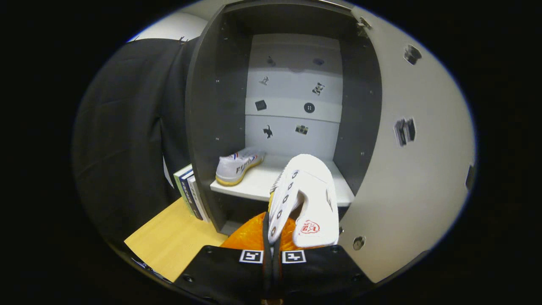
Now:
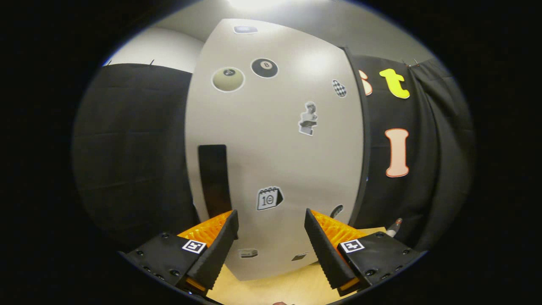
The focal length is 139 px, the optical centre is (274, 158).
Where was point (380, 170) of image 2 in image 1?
hidden
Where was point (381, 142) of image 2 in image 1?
hidden
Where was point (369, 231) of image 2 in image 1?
hidden
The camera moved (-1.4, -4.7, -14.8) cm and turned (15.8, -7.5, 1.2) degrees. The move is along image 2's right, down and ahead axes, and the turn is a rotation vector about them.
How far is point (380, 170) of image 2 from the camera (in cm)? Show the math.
Match in image 1: hidden, so can't triangulate
Depth by eye: about 61.0 cm
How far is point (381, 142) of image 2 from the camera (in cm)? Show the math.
Match in image 1: hidden, so can't triangulate
Depth by eye: about 59.2 cm
